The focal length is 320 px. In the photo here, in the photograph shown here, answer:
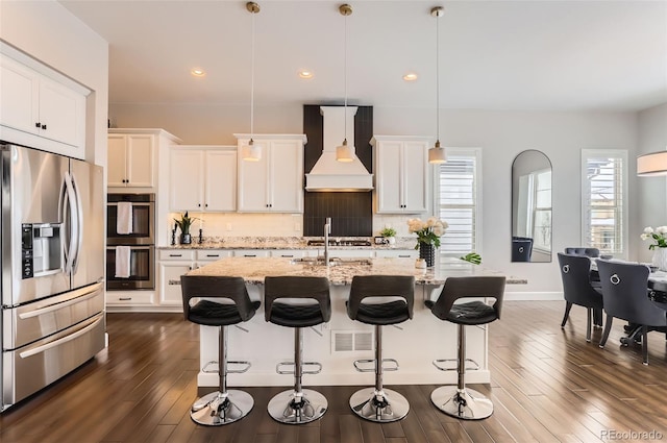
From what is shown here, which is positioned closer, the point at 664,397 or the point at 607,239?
the point at 664,397

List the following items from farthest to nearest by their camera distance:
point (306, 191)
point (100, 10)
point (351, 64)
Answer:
point (306, 191) > point (351, 64) > point (100, 10)

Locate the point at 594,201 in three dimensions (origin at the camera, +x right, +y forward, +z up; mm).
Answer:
(4369, 5430, 331)

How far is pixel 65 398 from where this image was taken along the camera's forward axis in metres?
2.37

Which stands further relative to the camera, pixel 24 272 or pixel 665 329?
pixel 665 329

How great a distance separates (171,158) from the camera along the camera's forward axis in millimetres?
4789

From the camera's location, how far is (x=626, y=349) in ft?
10.7

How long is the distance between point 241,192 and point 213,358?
2.73 metres

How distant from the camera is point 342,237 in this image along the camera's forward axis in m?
5.17

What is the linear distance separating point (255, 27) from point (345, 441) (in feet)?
11.2

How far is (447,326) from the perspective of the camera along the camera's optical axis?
2.60 m

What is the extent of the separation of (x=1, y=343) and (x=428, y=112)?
218 inches

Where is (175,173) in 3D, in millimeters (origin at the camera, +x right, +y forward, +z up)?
(-2338, 4805, 710)

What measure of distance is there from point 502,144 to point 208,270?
5000 millimetres

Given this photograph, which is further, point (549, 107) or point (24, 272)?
point (549, 107)

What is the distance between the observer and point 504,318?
14.2ft

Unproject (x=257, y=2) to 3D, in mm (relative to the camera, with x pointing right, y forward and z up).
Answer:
(-626, 2689, 1814)

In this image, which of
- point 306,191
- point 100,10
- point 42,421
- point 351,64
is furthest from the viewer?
point 306,191

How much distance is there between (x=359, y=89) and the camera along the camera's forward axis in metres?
4.51

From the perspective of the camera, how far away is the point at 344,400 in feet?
7.71

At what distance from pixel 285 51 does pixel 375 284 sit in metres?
2.75

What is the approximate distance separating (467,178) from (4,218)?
5.46 meters

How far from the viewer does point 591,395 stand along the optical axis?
7.93 feet
